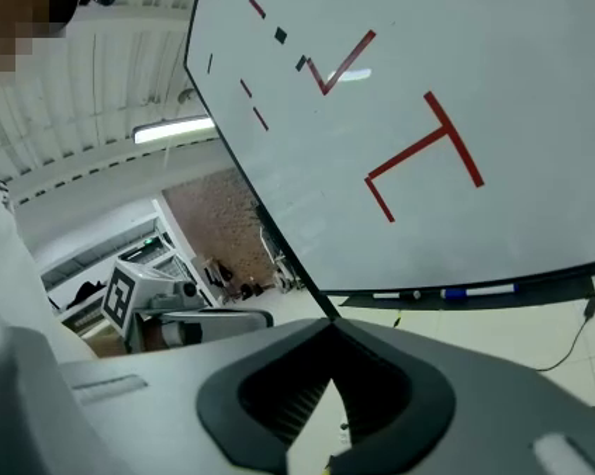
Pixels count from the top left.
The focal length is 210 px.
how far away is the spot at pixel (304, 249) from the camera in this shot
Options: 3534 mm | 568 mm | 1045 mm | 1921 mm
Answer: 568 mm
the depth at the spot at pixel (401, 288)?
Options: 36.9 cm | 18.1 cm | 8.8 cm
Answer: 36.9 cm
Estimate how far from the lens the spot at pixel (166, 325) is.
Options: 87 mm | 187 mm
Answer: 187 mm
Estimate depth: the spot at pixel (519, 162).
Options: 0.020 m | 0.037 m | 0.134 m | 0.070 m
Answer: 0.134 m
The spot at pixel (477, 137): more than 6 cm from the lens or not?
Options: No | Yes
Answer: Yes
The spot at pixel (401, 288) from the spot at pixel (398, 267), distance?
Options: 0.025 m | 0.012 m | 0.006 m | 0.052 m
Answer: 0.052 m
